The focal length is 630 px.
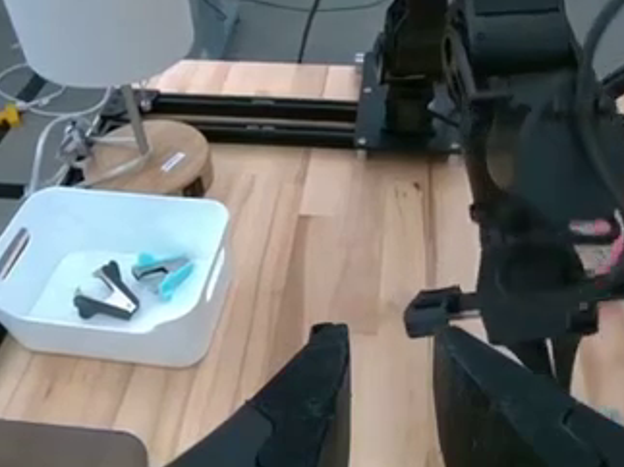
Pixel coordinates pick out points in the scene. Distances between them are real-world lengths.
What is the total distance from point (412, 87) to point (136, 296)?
36.9cm

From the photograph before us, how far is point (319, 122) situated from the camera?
0.781m

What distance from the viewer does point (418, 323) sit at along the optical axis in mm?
434

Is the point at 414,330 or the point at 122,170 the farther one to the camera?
the point at 122,170

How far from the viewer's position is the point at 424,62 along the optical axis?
25.65 inches

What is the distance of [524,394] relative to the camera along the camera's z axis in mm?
77

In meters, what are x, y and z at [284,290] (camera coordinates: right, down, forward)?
(-0.026, 0.055, 0.609)

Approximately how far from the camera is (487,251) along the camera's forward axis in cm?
38.0

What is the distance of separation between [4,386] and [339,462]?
54.8 centimetres

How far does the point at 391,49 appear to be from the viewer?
0.660 metres

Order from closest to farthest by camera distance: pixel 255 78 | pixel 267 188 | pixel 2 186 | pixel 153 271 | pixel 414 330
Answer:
pixel 414 330 → pixel 153 271 → pixel 267 188 → pixel 255 78 → pixel 2 186

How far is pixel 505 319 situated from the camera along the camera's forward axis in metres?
0.368

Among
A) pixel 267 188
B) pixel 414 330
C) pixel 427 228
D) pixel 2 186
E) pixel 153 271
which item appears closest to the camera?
pixel 414 330

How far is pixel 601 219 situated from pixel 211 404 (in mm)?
349

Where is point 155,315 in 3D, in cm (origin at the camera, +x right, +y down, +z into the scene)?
(-14.3, 7.5, 57.8)

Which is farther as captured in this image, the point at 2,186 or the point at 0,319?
the point at 2,186

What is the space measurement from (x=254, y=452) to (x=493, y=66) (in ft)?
1.136

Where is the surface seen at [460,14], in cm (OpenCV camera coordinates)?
(9.2, -13.6, 38.6)

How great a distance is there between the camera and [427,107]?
71.4 cm

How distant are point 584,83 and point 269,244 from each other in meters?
0.396

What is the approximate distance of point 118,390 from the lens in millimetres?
538

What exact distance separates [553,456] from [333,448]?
0.084 feet

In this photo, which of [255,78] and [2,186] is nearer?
[255,78]
